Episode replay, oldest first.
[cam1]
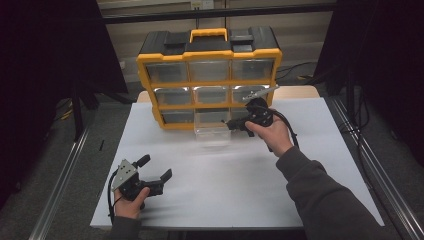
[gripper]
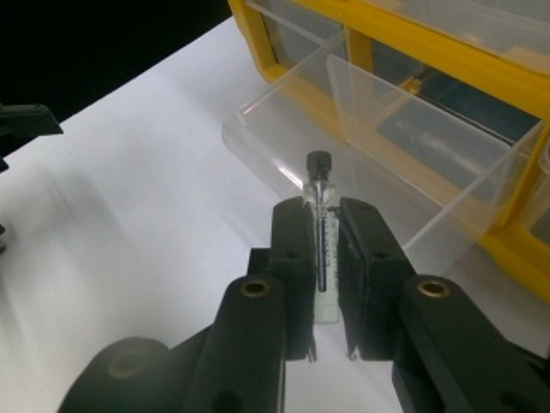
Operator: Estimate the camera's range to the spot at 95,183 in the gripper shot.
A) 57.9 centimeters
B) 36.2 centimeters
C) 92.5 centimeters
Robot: B)
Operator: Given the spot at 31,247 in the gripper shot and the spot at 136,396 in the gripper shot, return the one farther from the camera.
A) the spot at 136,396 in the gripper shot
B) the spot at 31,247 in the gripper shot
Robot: B)
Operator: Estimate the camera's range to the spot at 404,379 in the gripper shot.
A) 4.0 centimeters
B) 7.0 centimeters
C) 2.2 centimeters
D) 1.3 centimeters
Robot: B)
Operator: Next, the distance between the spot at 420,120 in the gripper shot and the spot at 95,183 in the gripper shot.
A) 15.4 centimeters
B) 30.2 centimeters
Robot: B)
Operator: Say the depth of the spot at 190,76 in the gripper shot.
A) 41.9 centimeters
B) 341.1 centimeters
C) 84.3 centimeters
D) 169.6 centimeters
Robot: A)
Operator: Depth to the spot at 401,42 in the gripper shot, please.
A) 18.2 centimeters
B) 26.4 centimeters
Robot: A)
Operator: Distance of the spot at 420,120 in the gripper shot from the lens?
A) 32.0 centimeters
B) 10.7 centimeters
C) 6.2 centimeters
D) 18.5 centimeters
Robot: D)
